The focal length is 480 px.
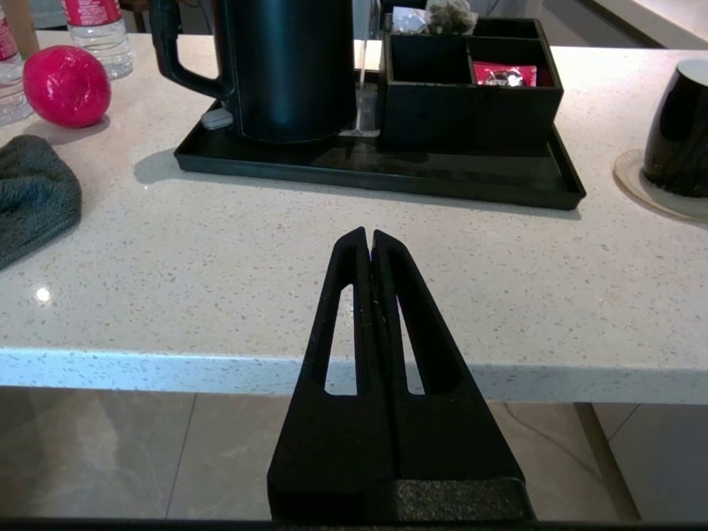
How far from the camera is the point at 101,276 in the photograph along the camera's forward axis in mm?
334

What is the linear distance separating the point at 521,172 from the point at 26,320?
0.419 meters

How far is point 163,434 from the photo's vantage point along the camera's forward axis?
1175 millimetres

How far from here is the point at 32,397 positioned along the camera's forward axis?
1.209 m

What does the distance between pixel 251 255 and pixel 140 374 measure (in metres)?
0.114

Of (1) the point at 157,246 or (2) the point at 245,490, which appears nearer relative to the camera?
(1) the point at 157,246

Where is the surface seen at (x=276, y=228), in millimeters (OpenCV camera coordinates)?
(-63, -29, 381)

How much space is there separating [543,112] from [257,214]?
29.3cm

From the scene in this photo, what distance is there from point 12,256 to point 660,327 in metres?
0.454

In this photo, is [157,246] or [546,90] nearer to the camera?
[157,246]

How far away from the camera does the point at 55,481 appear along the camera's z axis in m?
1.075

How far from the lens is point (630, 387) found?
31.2 centimetres

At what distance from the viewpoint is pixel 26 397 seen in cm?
120.8

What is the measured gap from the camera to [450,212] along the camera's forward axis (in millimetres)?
408

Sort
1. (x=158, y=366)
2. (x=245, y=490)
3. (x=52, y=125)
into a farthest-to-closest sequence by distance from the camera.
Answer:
(x=245, y=490) → (x=52, y=125) → (x=158, y=366)

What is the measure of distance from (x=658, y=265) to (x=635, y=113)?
0.263 meters

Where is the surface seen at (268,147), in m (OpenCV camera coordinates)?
(-0.084, -0.115, 0.465)

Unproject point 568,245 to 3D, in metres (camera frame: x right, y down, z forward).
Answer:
(0.166, -0.015, 0.381)

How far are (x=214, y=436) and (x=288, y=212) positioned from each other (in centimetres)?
96.4

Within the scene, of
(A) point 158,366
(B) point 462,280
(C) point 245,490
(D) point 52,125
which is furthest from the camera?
(C) point 245,490

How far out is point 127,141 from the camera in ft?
1.533

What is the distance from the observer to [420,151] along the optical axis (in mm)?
481

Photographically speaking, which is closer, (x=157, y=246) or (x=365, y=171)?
(x=157, y=246)
